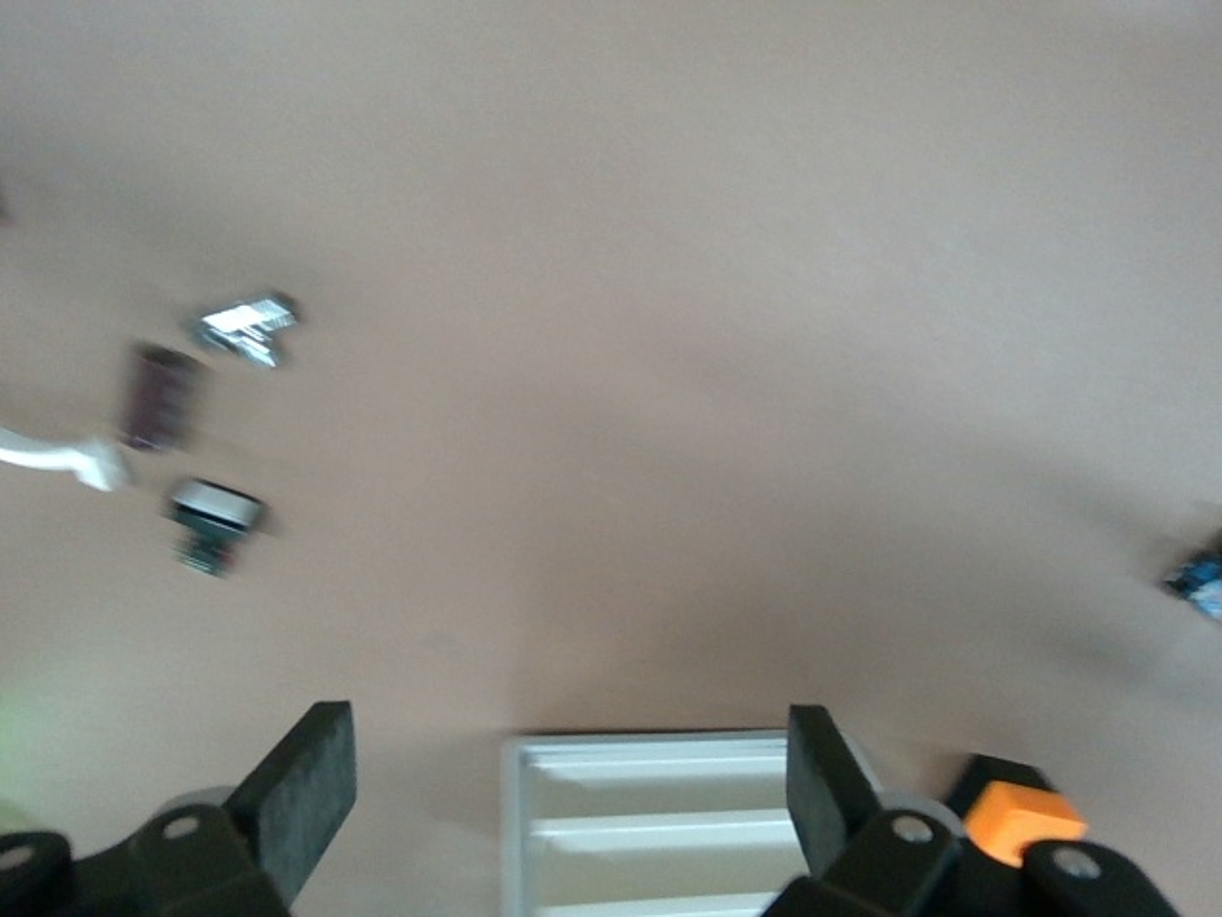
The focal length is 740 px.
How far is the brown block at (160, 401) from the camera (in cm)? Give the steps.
True span ≈ 6.7 cm
Opposite edges: (150, 452), (171, 347)
Apparent span = sqrt((171 - 150)^2 + (452 - 347)^2) = 107 px
Distance = focal length * true span / apparent span = 740 * 6.7 / 107 = 46.3 cm
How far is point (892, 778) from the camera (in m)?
0.666
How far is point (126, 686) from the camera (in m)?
0.553
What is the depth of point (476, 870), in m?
0.659
